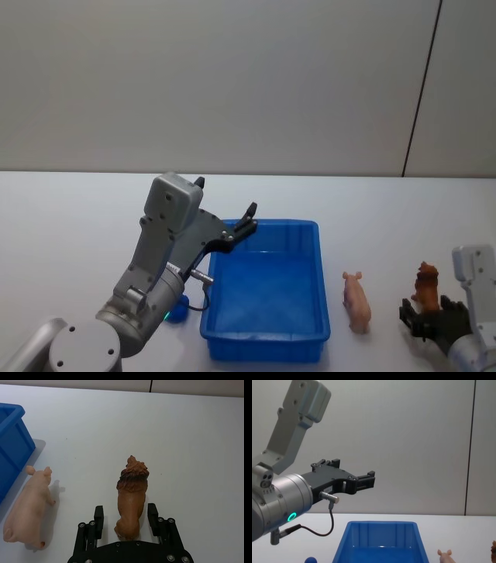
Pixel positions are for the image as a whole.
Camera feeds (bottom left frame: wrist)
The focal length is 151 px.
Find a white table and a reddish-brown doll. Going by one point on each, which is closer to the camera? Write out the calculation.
White table: pixel (198, 448), depth ≈ 28.0 cm
Reddish-brown doll: pixel (131, 494), depth ≈ 17.0 cm
Comparison: 17.0 < 28.0
Closer to the camera: reddish-brown doll
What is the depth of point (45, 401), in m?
0.37
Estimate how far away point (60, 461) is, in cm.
25.5
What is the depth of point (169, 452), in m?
0.27
